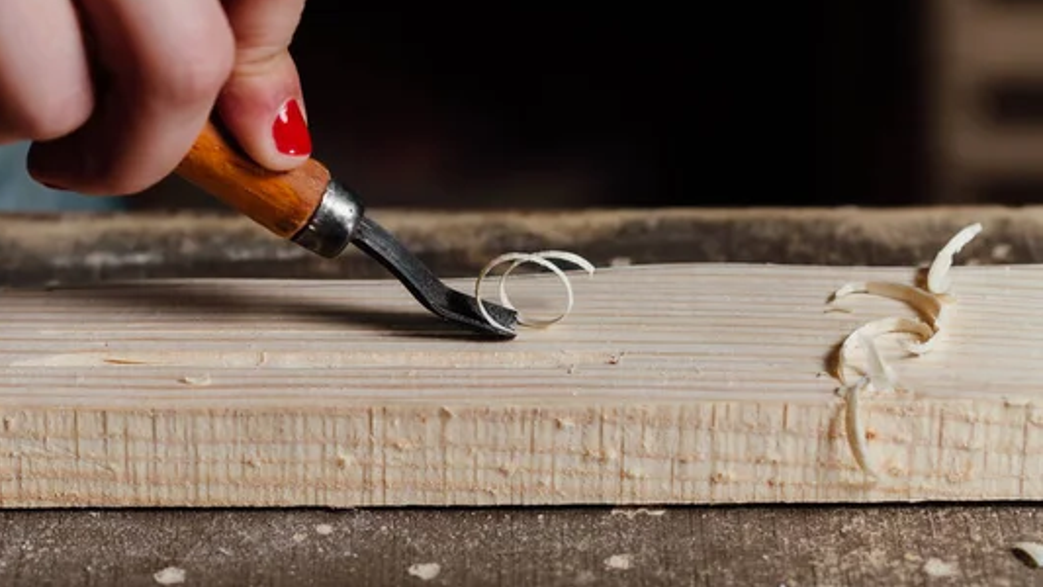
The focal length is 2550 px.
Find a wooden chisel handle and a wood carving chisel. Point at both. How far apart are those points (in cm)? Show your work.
Wooden chisel handle: at (255, 182), depth ≈ 57.3 cm
Wood carving chisel: at (325, 224), depth ≈ 58.2 cm
Offset across the image ≈ 1.8 cm
Depth offset = 58.2 − 57.3 = 0.9 cm
Total distance = √(offset across the image² + depth offset²) = √(1.8² + 0.9²) = 2.0 cm
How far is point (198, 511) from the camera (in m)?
0.569
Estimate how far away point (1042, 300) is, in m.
0.609
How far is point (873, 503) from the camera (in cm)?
56.8
